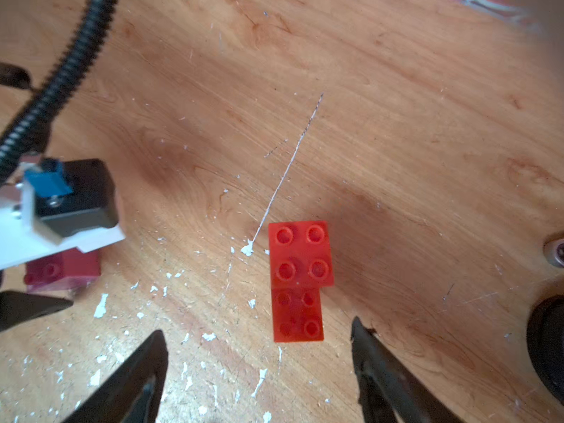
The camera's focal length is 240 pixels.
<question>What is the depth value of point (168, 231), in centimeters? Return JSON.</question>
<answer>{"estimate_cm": 21.9}</answer>
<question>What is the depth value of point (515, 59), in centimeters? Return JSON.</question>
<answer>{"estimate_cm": 28.1}</answer>
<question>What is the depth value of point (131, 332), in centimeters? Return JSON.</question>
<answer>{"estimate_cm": 19.7}</answer>
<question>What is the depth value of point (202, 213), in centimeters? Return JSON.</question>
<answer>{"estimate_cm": 22.5}</answer>
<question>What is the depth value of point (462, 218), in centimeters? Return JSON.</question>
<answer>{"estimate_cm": 23.6}</answer>
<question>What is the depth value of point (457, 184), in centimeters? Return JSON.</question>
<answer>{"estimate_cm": 24.3}</answer>
